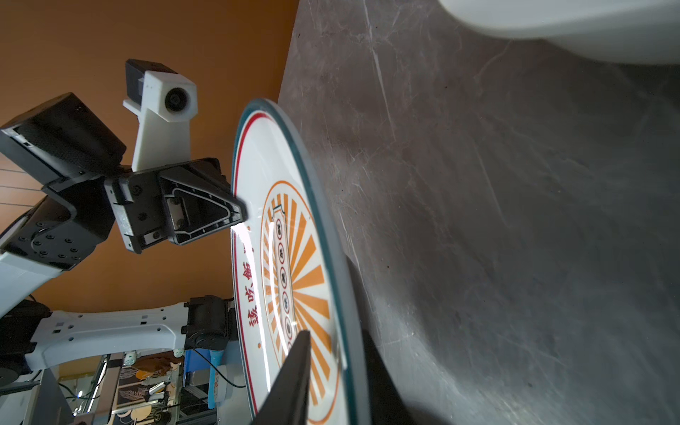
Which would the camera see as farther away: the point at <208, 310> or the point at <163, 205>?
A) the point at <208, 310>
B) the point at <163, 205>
A)
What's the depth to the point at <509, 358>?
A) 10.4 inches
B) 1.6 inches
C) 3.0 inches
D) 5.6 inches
D)
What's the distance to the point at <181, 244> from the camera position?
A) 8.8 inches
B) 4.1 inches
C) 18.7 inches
A)
